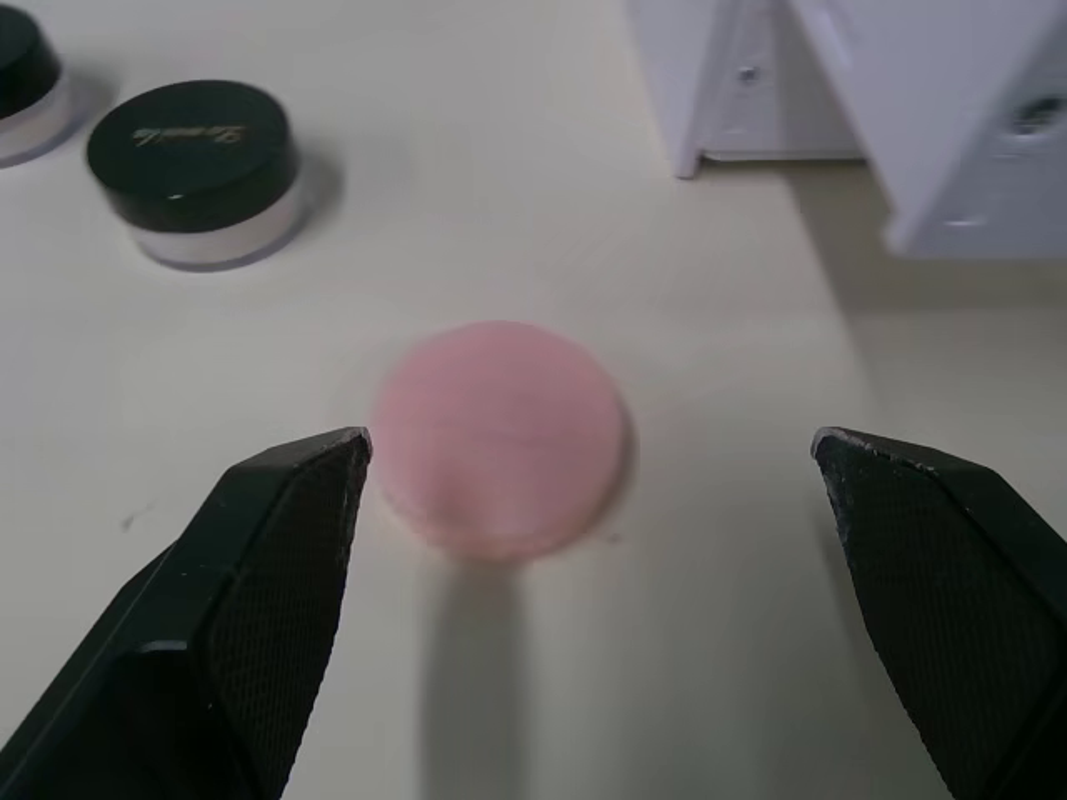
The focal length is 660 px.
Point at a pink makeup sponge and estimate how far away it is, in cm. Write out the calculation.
Location: (500, 437)
Edges: (500, 322), (500, 560)
Span in pixels = 560 - 322 = 238 px
True span: about 5.6 cm
Distance from the camera = focal length * true span / span in pixels = 660 * 5.6 / 238 = 15.5 cm
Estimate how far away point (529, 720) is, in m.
0.119
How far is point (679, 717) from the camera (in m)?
0.120
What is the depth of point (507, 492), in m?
0.137
